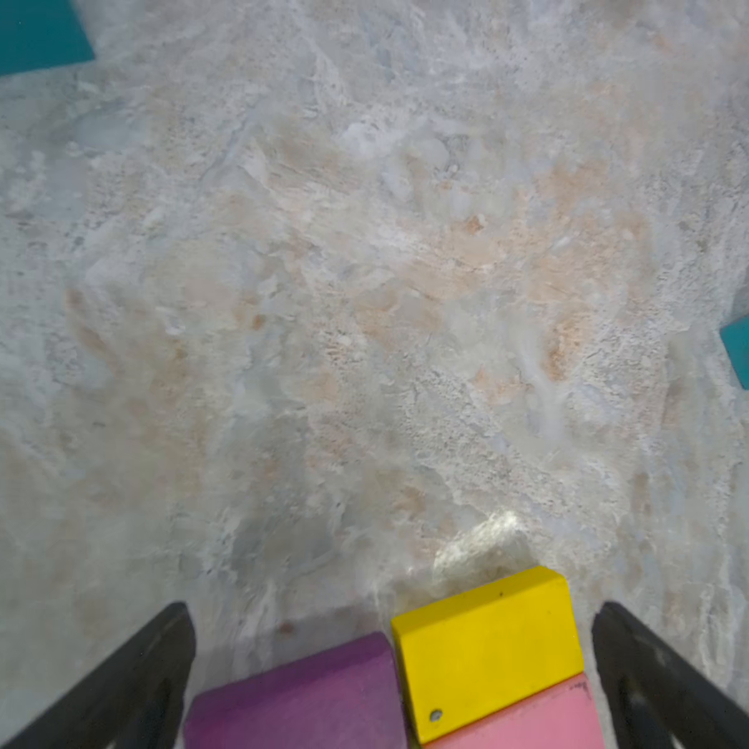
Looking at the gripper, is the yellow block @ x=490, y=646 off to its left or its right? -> To bring the tool in line with the yellow block @ x=490, y=646, nudge it right.
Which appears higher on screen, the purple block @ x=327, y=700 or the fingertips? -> The fingertips are higher in the shot.
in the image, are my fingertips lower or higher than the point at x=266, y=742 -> The fingertips are higher in the image.
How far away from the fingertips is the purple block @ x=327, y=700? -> The straight-line distance between the gripper tips and the purple block @ x=327, y=700 is 2 inches.
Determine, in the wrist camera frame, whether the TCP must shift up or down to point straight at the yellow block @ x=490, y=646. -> For pointing at the yellow block @ x=490, y=646, the required shift in the wrist image is down.
